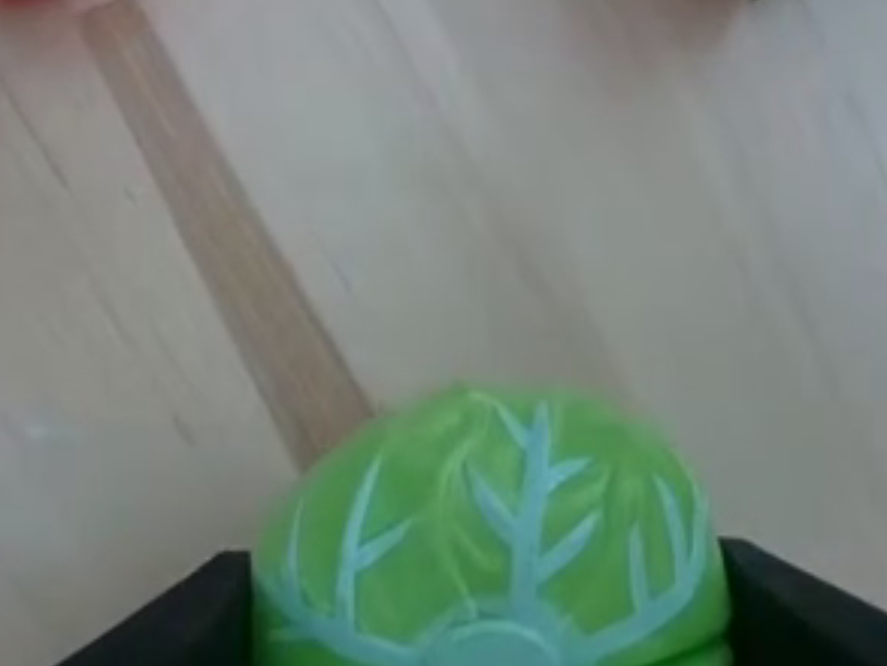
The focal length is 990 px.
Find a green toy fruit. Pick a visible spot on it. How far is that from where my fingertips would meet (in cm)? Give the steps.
Where the fingertips would meet: pixel (479, 592), depth: about 11.0 cm
Green toy fruit: pixel (488, 558), depth: about 8.6 cm
Ahead = object depth - fingertip depth = 8.6 - 11.0 = -2.4 cm
Right of the fingertips: about -0.1 cm
Down from the fingertips: about -0.7 cm
Distance = sqrt(ahead^2 + right^2 + down^2) = sqrt((-2.4)^2 + (-0.1)^2 + (-0.7)^2) = 2.5 cm
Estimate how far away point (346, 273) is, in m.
0.129
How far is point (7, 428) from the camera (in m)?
0.123
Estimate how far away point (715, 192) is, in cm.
13.5
